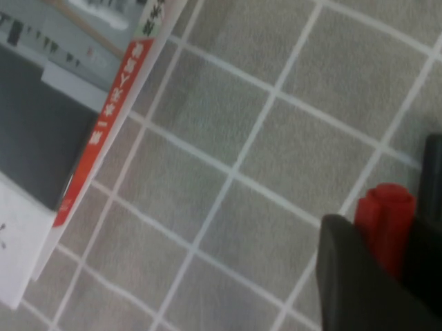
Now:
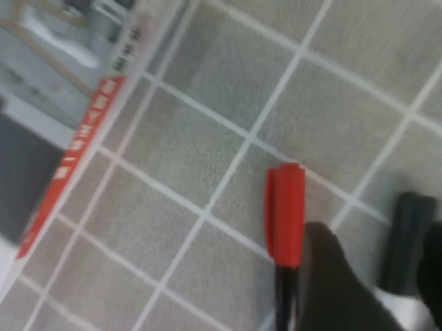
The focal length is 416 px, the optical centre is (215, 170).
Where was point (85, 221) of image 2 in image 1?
[118, 186]
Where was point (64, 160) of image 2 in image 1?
[97, 124]
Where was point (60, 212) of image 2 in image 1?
[95, 178]
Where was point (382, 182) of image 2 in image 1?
[411, 125]
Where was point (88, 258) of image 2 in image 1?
[122, 223]
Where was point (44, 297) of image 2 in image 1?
[82, 266]
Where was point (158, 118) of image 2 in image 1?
[185, 81]
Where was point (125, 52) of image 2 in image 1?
[152, 14]
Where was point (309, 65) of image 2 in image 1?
[331, 14]
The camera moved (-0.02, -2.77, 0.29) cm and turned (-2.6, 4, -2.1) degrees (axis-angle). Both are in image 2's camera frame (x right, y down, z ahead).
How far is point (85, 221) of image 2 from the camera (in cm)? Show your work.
In image 1: (118, 186)
Lens distortion: small
Without the rotation = (118, 186) rotated by (2.6, -4, 2.1) degrees = (87, 163)
Disparity in y = 163 − 221 = -58 px
Pixels from centre = 163 − 170 = -7 px
Depth = (focal length × move down − pixels from centre × move ahead) ÷ disparity = (416 × (-2.77) − (-7) × 0.29) ÷ (-58) = (-1152.32 − (-2.03)) ÷ (-58) = -1150.29 ÷ (-58) = 19.8 cm
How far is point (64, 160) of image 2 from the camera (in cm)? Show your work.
In image 1: (97, 124)
Lens distortion: small
Without the rotation = (97, 124) rotated by (2.6, -4, 2.1) degrees = (66, 99)
Disparity in y = 99 − 160 = -61 px
Pixels from centre = 99 − 170 = -71 px
Depth = (focal length × move down − pixels from centre × move ahead) ÷ disparity = (416 × (-2.77) − (-71) × 0.29) ÷ (-61) = (-1152.32 − (-20.59)) ÷ (-61) = -1131.73 ÷ (-61) = 18.6 cm
